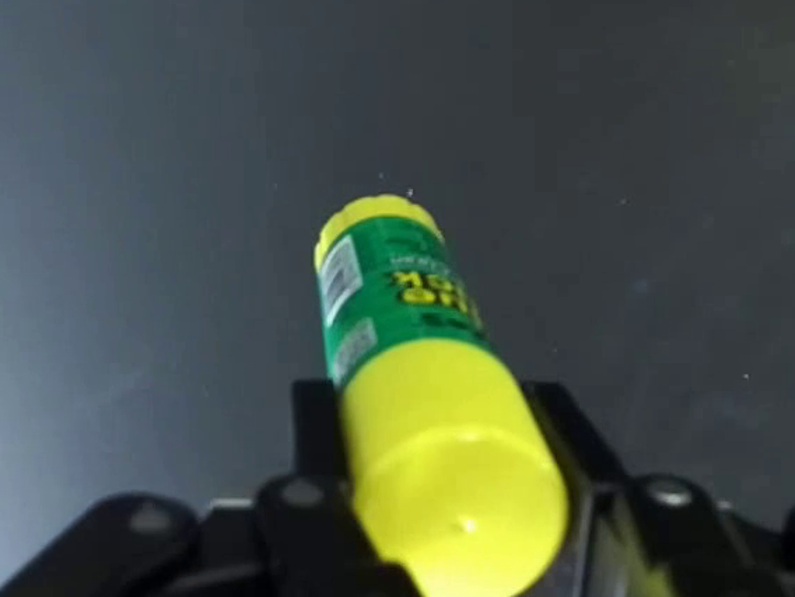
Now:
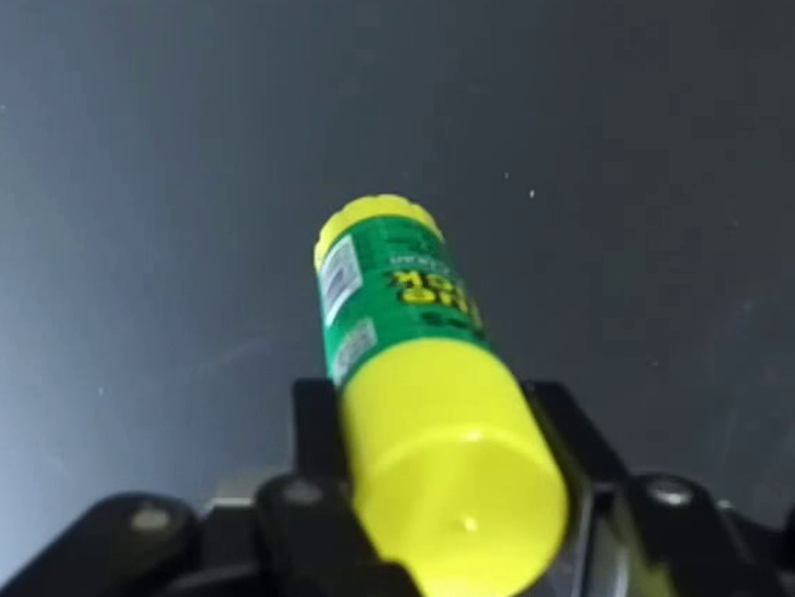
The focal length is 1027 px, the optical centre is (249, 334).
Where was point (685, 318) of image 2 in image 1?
[579, 304]
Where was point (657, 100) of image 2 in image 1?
[528, 84]
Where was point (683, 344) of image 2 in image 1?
[581, 329]
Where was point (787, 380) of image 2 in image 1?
[689, 354]
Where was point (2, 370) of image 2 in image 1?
out of view
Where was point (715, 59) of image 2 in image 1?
[584, 36]
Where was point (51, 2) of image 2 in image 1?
out of view
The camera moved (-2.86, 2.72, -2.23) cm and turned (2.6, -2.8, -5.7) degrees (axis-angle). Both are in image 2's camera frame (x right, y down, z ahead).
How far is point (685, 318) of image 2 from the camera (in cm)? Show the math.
Same point in image 1: (579, 304)
Lens distortion: small
Corrected for the turn = (579, 304) rotated by (-2.6, 2.8, 5.7) degrees = (634, 386)
Shift in y = 386 - 318 = 68 px
Pixels from centre = 386 - 334 = 52 px
Depth = (focal length * move down - pixels from centre * move ahead) / shift = (1027 * 2.72 - 52 * (-2.23)) / 68 = (2793.44 - (-115.96)) / 68 = 2909.4 / 68 = 42.8 cm
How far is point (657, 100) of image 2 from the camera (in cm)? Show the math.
Same point in image 1: (528, 84)
Lens distortion: small
Corrected for the turn = (528, 84) rotated by (-2.6, 2.8, 5.7) degrees = (601, 161)
Shift in y = 161 - 100 = 61 px
Pixels from centre = 161 - 334 = -173 px
Depth = (focal length * move down - pixels from centre * move ahead) / shift = (1027 * 2.72 - (-173) * (-2.23)) / 61 = (2793.44 - 385.79) / 61 = 2407.65 / 61 = 39.5 cm
